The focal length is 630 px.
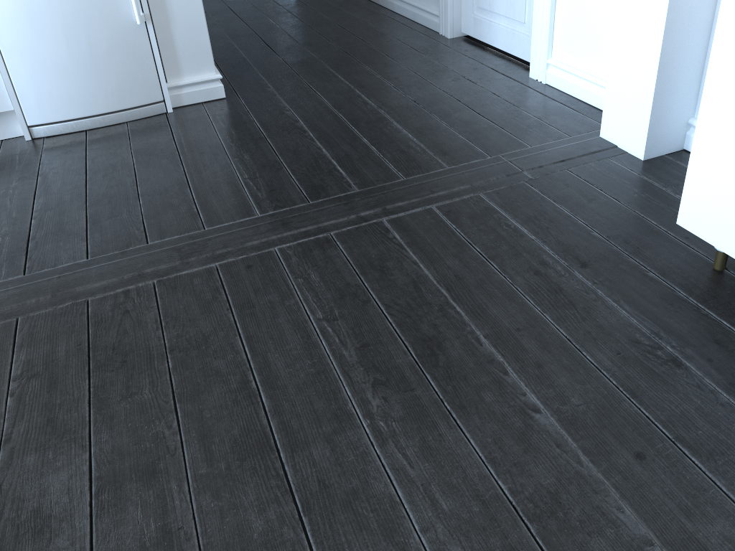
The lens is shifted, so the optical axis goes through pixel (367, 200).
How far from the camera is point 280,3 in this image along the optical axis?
476 centimetres

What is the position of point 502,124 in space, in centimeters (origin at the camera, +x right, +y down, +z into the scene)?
(54, -30, 253)

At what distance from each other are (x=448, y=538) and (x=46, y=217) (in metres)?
1.69

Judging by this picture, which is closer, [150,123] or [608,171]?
[608,171]

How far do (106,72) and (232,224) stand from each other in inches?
46.3

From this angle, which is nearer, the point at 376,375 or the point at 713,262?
the point at 376,375

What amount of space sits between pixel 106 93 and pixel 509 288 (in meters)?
2.00

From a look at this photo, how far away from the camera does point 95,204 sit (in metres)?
2.18

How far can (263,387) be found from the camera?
1385 mm

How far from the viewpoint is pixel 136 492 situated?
3.86 feet

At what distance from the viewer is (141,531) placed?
1108 mm

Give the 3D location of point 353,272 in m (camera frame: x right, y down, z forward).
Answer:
(-0.04, 0.20, 1.73)

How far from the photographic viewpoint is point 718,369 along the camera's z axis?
1338mm

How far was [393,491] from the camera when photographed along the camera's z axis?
1.14m

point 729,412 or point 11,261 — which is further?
point 11,261

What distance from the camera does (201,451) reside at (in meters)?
1.25

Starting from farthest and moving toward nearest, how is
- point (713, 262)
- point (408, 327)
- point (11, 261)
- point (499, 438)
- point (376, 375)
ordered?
point (11, 261)
point (713, 262)
point (408, 327)
point (376, 375)
point (499, 438)

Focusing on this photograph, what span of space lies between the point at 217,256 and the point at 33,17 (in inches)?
56.5

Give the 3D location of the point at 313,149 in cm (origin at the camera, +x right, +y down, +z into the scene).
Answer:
(-21, -20, 245)

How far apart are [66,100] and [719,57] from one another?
2.45 m

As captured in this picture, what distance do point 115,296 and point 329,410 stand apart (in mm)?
740

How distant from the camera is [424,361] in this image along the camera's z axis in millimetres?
1417

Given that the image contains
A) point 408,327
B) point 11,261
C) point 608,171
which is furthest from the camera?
point 608,171
